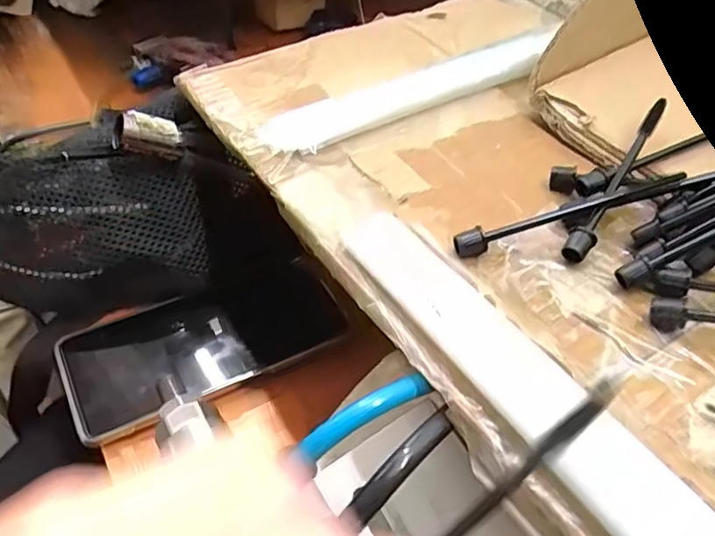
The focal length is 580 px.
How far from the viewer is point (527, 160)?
0.930 ft

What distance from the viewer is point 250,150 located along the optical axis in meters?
0.290

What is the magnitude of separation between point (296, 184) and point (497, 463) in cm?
15.4

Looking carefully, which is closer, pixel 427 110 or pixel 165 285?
pixel 427 110

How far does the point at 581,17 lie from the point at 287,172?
0.177 meters

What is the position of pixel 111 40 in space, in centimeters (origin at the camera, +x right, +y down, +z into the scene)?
(-30.7, -28.4, 72.0)

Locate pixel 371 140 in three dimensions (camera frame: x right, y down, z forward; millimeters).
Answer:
(7, -65, 295)

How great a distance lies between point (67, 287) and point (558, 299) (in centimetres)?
29.1

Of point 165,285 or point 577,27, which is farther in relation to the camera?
point 165,285

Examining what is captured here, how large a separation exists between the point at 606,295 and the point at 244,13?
0.571m

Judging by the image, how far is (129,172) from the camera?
33.5 cm

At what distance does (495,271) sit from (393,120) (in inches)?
4.43

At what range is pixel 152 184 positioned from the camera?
34.1cm

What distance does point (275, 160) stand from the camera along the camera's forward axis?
11.10 inches

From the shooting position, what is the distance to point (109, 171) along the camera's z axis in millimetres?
332

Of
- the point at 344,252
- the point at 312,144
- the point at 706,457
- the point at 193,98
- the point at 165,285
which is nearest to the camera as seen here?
the point at 706,457

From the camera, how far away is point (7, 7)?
0.549 meters

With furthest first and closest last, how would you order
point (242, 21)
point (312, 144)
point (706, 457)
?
point (242, 21)
point (312, 144)
point (706, 457)

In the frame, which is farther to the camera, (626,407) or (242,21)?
(242,21)

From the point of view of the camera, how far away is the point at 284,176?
277 mm

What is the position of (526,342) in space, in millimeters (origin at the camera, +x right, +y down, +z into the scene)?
(56, 25, 192)

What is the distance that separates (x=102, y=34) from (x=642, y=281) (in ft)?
2.343

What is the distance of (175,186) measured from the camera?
346mm
